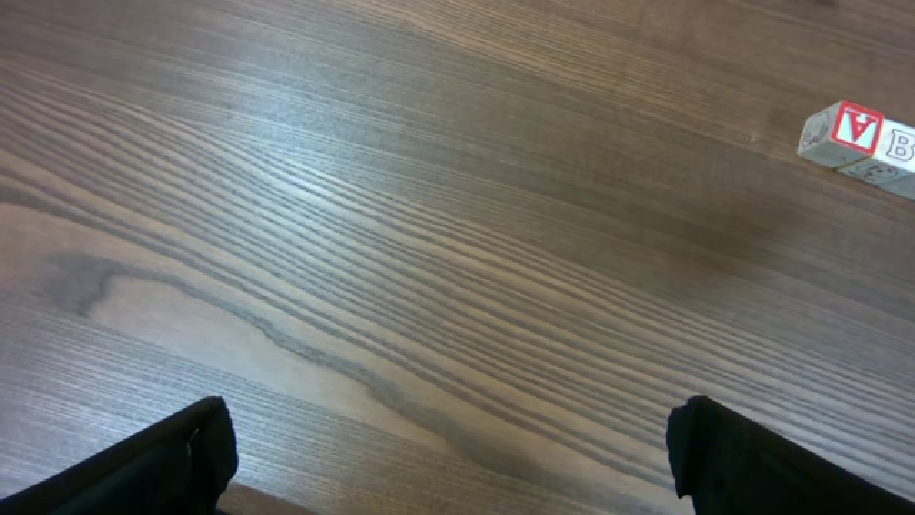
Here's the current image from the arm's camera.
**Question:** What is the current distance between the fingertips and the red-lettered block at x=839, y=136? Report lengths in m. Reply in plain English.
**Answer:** Measured from the fingertips, the red-lettered block at x=839, y=136 is 0.339 meters away.

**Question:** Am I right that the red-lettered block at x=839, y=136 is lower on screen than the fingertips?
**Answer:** No.

